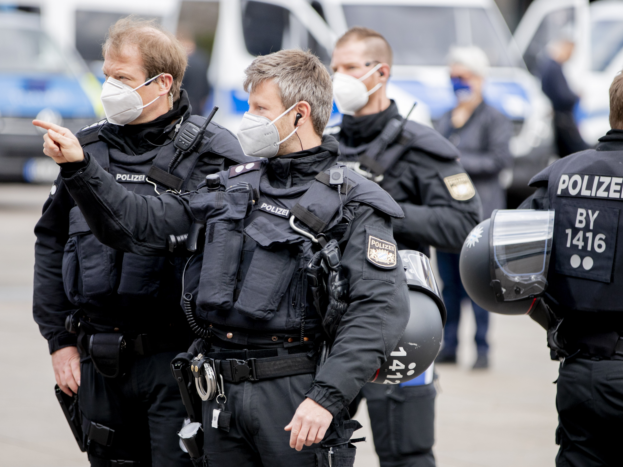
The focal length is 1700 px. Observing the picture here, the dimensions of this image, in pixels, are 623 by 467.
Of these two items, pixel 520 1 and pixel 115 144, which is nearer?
pixel 115 144

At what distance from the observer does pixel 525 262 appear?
6.15m

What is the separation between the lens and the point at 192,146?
624cm

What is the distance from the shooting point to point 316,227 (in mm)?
5238

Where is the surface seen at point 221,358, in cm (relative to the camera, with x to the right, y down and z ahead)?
(-29, 40, 541)

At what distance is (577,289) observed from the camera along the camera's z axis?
20.1 feet

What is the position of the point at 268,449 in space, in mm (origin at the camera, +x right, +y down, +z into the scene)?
(-132, 663, 5199)

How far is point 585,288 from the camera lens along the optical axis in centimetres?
608

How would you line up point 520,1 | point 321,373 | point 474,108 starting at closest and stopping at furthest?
point 321,373 → point 474,108 → point 520,1

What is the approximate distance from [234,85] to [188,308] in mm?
16709

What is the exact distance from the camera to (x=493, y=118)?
44.2 feet

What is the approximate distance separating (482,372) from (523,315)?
214 cm

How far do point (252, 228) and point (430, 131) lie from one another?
2.66 meters

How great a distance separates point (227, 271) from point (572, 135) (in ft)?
58.3

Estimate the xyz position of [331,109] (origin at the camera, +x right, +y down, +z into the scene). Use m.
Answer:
(0.07, -0.42, 5.79)

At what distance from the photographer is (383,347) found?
5.16m

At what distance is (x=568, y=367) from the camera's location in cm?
628

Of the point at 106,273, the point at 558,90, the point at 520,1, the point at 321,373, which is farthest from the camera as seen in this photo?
the point at 520,1

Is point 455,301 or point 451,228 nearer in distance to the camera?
point 451,228

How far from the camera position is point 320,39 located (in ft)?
72.1

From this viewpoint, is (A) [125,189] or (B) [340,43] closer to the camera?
(A) [125,189]

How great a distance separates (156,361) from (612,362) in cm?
166

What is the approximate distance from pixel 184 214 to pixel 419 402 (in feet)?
6.04
